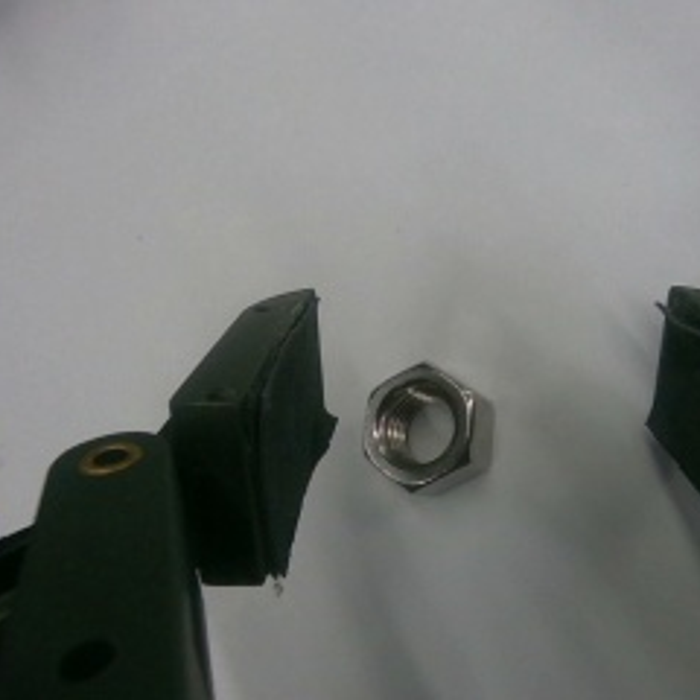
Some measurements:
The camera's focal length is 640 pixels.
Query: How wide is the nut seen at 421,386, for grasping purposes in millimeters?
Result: 22
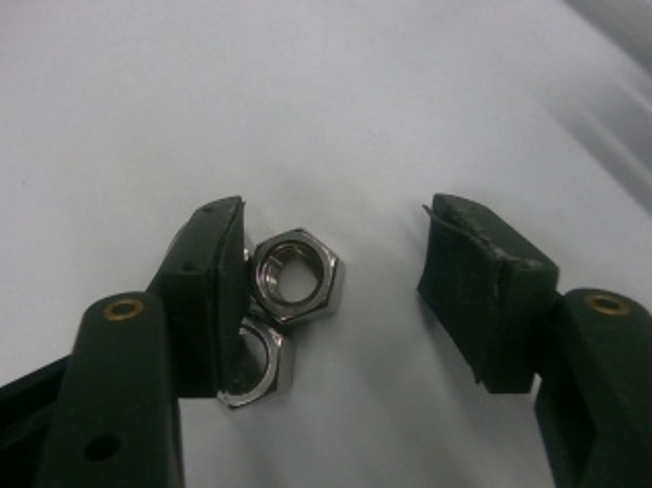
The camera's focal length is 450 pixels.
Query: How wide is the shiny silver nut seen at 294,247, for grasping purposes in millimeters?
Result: 21
